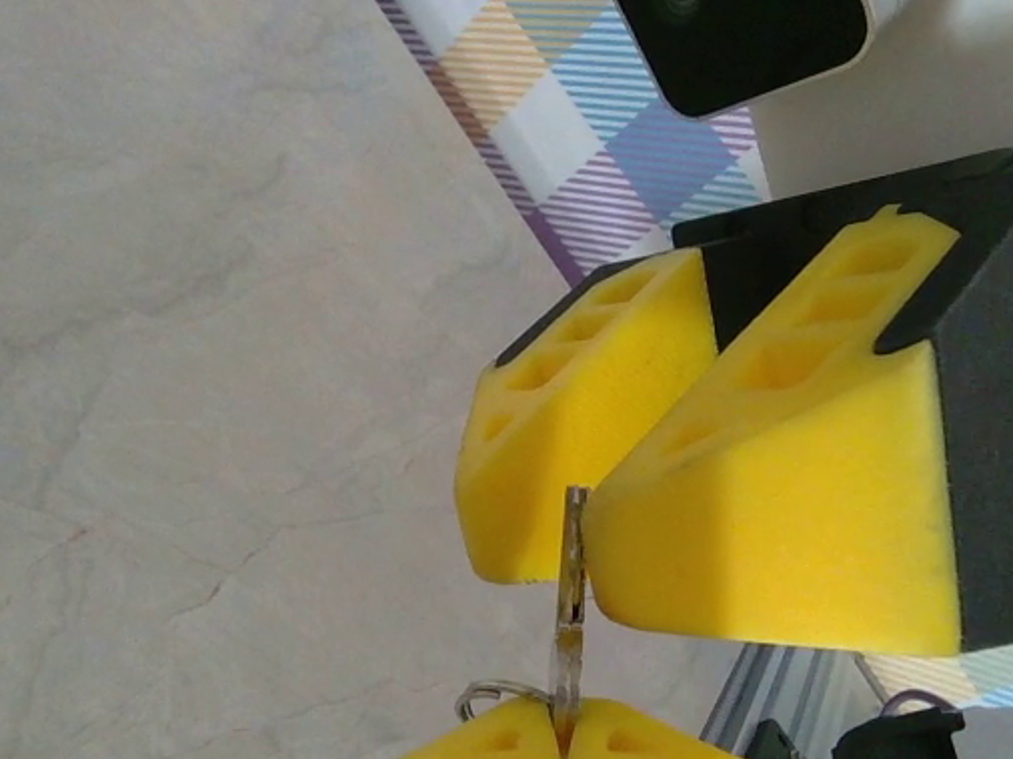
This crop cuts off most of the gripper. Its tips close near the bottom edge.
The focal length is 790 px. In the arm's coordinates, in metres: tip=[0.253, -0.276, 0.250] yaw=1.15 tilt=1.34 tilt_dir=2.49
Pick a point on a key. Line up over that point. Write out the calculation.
Key: at (571, 591)
Spot straight below the gripper: (565, 746)
Gap right in the picture ≈ -0.009 m
Gap up in the picture ≈ 0.013 m
Picture right, in the arm's axes = (cos(yaw), sin(yaw)) = (cos(1.15), sin(1.15)) = (0.408, 0.913)
Picture up, in the arm's axes = (-sin(yaw), cos(yaw)) = (-0.913, 0.408)
Move = gap right × picture right + gap up × picture up = -0.009 × (0.408, 0.913) + 0.013 × (-0.913, 0.408) = (-0.016, -0.003) m
Target = tip + move = (0.253, -0.276) + (-0.016, -0.003) = (0.237, -0.279) m
Length of the move = √((-0.016)² + (-0.003)²) = 0.016 m
Already lined up (within 0.02 m)? 0.016 < 0.02, so yes
